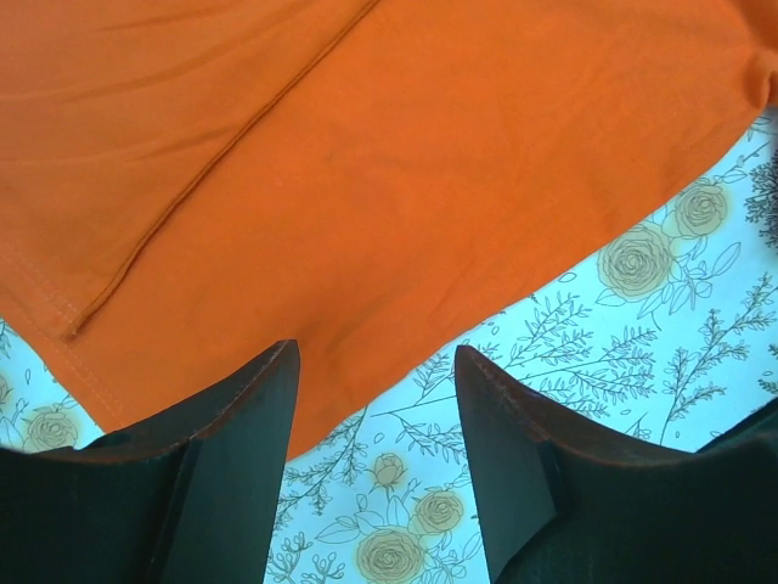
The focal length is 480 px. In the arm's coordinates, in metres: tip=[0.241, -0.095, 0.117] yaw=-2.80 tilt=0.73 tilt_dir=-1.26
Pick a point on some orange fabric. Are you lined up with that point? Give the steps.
Orange fabric: at (349, 177)
Spot straight below the gripper: (372, 302)
Error right in the picture ≈ -0.013 m
Error up in the picture ≈ 0.063 m
Picture right, in the arm's axes = (cos(yaw), sin(yaw)) = (cos(-2.80), sin(-2.80)) = (-0.942, -0.335)
Picture up, in the arm's axes = (-sin(yaw), cos(yaw)) = (0.335, -0.942)
Move = error right · picture right + error up · picture up = -0.013 · (-0.942, -0.335) + 0.063 · (0.335, -0.942) = (0.033, -0.055) m
New position = tip + move = (0.241, -0.095) + (0.033, -0.055) = (0.274, -0.150) m
Distance to move = √(0.033² + (-0.055)²) = 0.064 m
Lined up (within 0.02 m)? 0.064 ≥ 0.02, so no
